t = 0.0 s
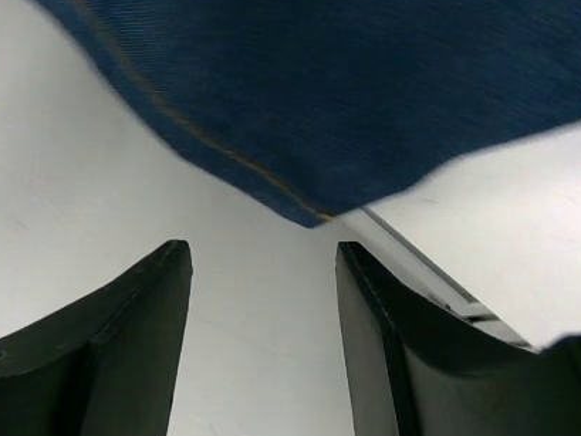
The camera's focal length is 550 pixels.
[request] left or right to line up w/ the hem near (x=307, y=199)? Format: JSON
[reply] {"answer": "right"}
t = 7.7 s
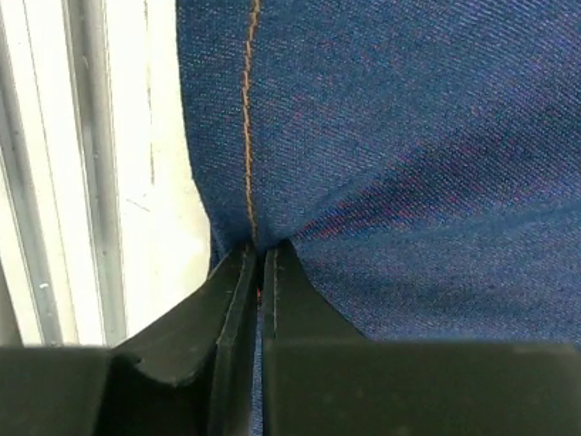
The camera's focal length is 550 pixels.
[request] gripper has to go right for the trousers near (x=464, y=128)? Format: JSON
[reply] {"answer": true}
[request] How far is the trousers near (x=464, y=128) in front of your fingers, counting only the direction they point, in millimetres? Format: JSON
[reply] {"answer_mm": 12}
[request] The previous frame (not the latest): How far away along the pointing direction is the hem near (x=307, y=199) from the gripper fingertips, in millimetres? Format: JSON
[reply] {"answer_mm": 26}
